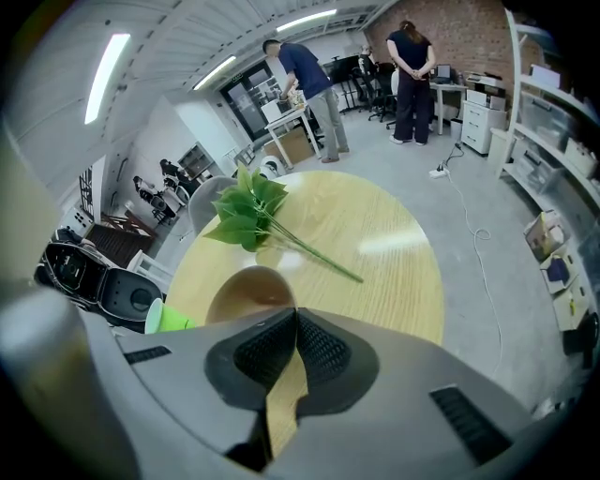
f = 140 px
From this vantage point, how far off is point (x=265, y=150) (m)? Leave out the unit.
2.084
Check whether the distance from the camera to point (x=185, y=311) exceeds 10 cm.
yes
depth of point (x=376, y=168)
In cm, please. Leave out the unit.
140.7
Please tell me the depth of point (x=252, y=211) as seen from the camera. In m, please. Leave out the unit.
0.250
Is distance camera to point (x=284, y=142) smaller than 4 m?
yes
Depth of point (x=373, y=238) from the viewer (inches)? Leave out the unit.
6.8
